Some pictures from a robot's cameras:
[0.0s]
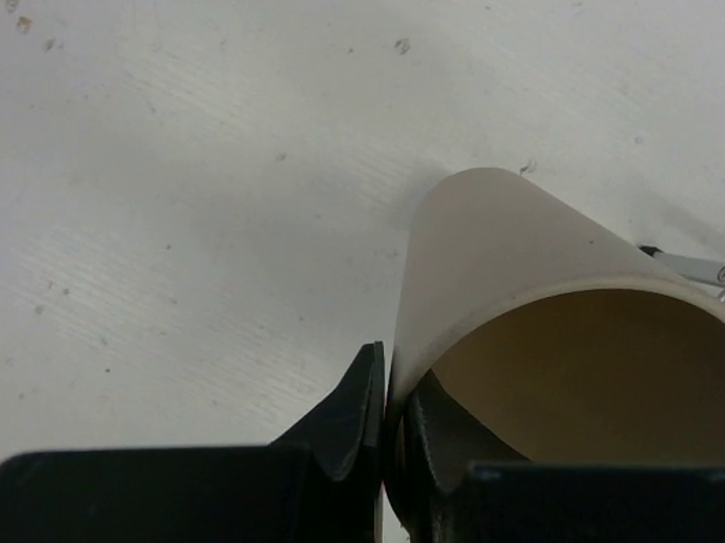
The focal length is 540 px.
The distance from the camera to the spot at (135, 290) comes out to 277mm.
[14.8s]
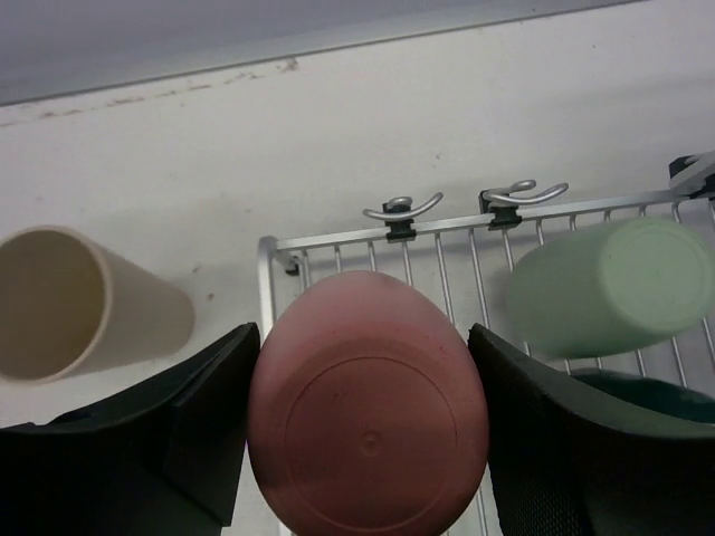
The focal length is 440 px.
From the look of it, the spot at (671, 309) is 187mm from the camera.
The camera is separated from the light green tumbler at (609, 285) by 191mm.
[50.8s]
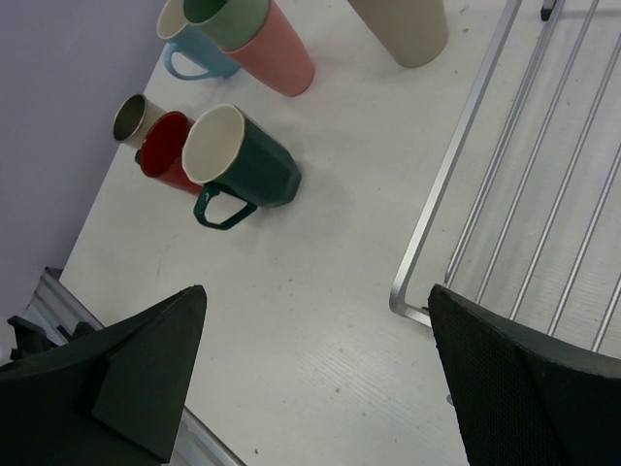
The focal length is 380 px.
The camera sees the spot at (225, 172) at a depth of 347mm.
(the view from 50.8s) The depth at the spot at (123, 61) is 700mm.
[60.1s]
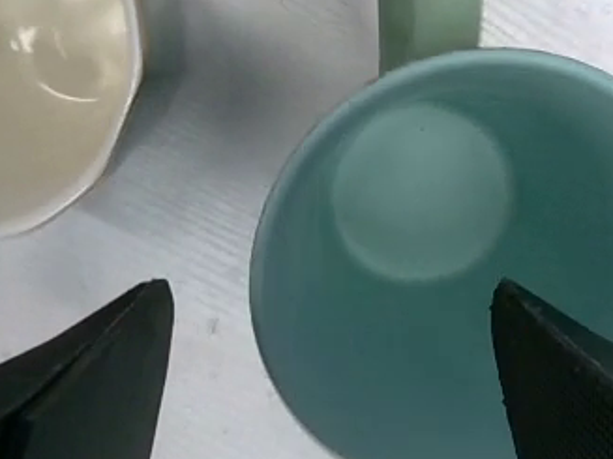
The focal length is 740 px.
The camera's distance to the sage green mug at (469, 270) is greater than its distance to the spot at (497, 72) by 93mm.
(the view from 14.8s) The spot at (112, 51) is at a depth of 404mm.
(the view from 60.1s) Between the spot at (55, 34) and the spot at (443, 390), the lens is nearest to the spot at (443, 390).
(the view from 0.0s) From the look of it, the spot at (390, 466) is 99mm from the camera.
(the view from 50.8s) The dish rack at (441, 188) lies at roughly 251mm from the camera.
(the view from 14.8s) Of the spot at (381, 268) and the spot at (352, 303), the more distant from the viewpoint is the spot at (381, 268).
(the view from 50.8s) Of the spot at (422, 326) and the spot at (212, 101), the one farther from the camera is the spot at (212, 101).
